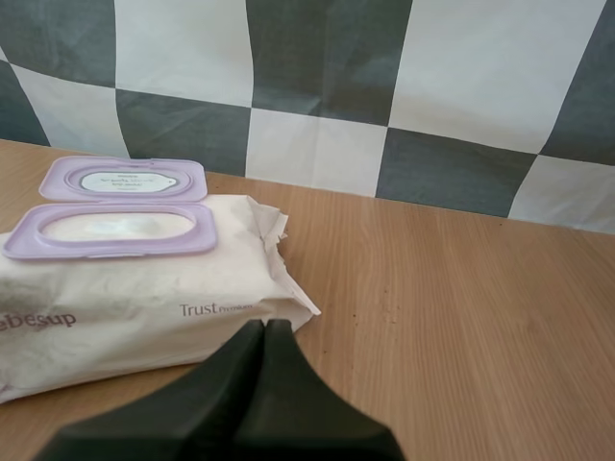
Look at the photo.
[request] Is the surface at (336, 23) further away from the camera than the surface at (92, 125)?
[reply] no
